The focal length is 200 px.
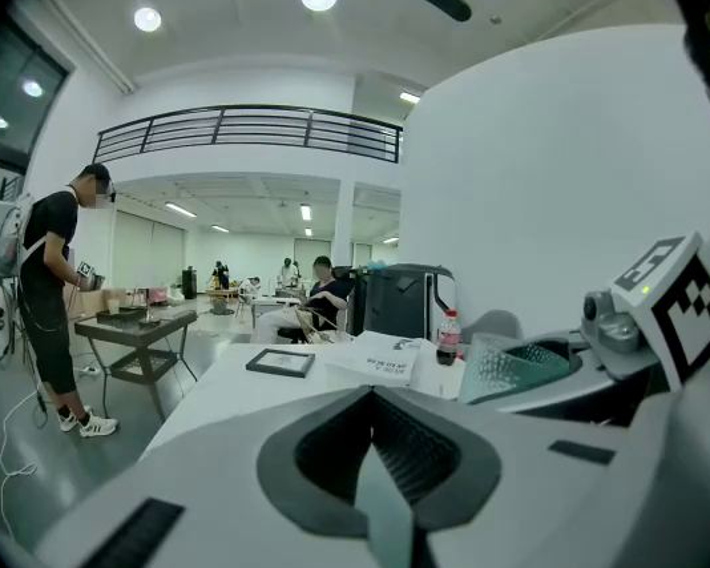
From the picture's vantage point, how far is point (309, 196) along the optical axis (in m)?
3.919

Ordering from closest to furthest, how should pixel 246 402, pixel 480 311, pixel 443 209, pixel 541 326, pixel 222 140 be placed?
pixel 246 402, pixel 541 326, pixel 480 311, pixel 443 209, pixel 222 140

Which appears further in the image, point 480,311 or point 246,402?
point 480,311

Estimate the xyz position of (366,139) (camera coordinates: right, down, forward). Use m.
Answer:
(0.161, -2.422, 2.921)

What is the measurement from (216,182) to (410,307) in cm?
380.1

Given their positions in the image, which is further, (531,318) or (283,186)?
(283,186)

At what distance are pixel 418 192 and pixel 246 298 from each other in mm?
4144

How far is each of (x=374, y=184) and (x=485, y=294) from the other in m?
2.303

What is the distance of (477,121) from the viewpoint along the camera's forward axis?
1352mm

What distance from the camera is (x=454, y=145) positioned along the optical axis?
1.706 m

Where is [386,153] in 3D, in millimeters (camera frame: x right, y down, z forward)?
(505, -2214, 3023)

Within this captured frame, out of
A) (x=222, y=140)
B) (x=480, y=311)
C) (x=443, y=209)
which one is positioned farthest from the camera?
(x=222, y=140)

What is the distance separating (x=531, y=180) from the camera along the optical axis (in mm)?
961

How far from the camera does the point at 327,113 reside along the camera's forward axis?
2.776 meters

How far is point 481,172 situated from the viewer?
1382mm

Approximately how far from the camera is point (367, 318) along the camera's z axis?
1.671m

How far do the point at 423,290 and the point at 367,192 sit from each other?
8.198ft

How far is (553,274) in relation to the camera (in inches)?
33.56

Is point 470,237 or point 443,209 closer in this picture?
point 470,237

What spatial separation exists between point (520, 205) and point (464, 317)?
3.216 feet

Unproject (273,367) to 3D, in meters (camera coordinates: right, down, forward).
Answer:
(-0.200, 0.202, 0.450)

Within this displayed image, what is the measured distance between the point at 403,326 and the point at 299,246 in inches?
186.57

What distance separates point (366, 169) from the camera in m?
2.822
